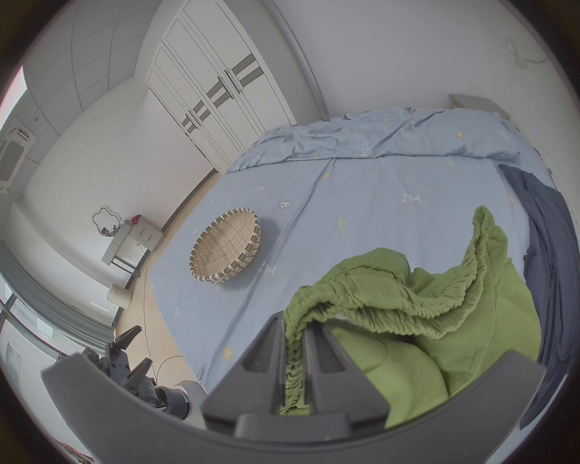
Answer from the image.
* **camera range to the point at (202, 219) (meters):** 0.82
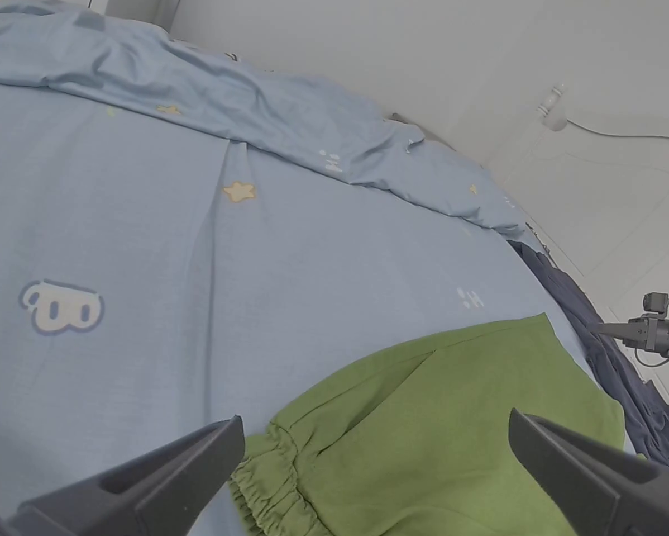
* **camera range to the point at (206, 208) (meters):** 0.24
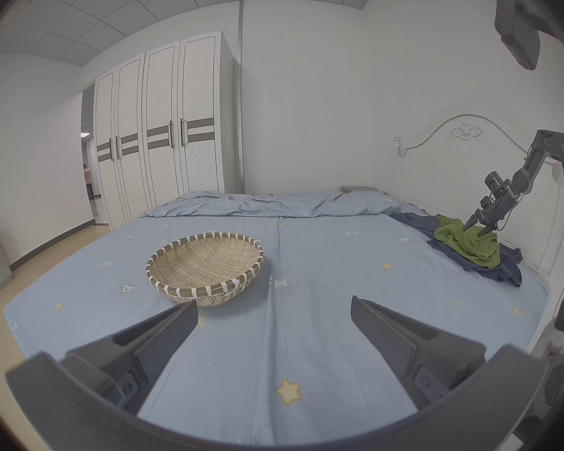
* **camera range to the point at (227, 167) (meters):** 1.45
